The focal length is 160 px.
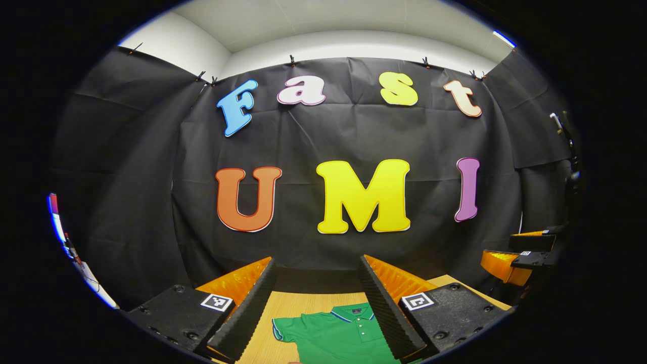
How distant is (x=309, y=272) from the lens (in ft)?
1.570

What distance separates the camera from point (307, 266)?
482 mm

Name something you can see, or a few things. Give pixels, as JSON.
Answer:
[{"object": "green polo shirt", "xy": [333, 336]}, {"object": "wooden table", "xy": [298, 303]}]

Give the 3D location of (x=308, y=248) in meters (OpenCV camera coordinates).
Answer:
(-0.045, 0.242, 0.491)

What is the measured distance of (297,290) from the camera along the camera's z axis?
47.2 centimetres

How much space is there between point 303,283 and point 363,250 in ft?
0.840

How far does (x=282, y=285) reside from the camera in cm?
47.5

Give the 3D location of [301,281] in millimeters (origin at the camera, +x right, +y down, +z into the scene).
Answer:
(-74, 394, 475)

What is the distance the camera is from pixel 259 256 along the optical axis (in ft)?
1.614

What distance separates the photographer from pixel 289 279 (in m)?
0.477

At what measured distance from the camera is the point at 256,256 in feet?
1.615

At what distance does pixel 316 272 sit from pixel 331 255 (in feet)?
0.304

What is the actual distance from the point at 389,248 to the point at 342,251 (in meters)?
0.163

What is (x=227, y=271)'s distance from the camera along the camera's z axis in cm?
48.6
